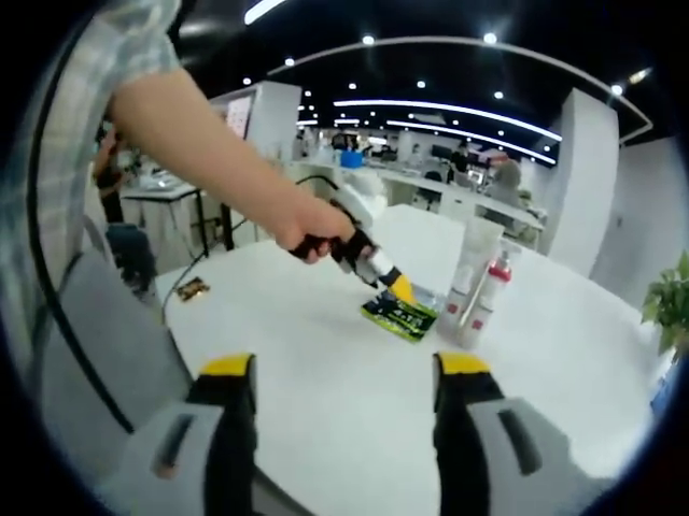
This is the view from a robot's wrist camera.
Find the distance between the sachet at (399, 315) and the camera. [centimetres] 35.5
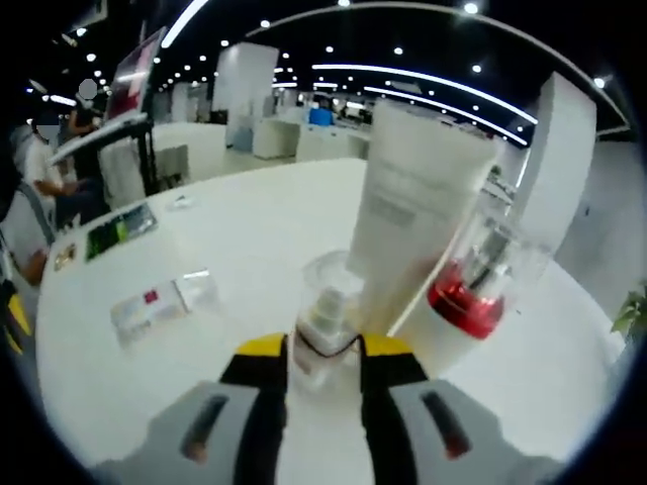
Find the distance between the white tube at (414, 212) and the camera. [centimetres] 8.3
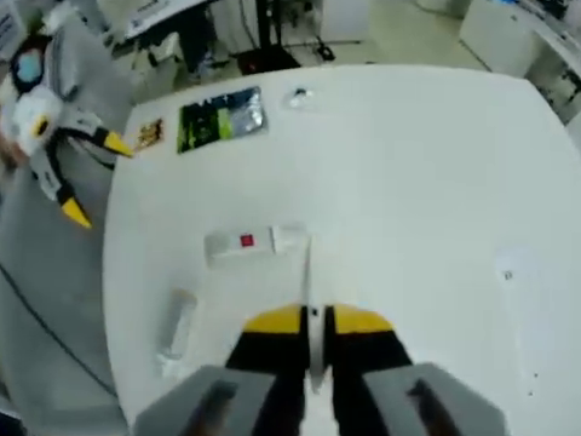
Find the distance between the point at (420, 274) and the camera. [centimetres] 28.6
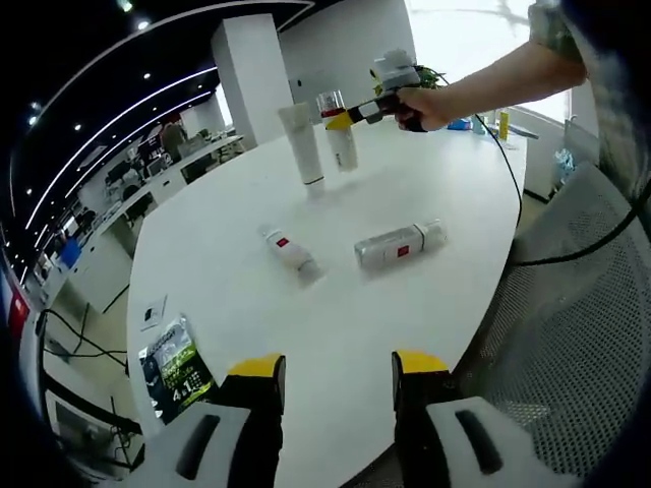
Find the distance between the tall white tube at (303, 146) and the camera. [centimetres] 34.0
